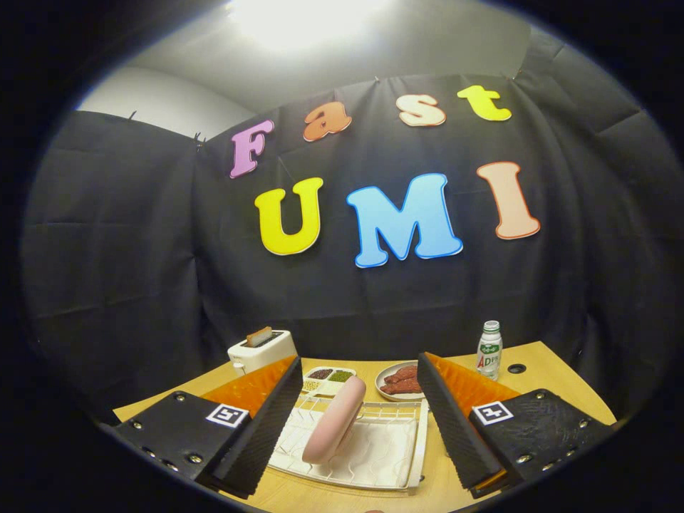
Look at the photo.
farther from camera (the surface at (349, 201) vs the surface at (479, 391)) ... surface at (349, 201)
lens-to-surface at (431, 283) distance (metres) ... 0.702
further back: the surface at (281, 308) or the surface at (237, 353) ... surface at (281, 308)
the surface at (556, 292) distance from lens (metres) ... 0.540
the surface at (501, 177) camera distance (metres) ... 0.625
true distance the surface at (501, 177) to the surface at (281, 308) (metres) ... 0.988
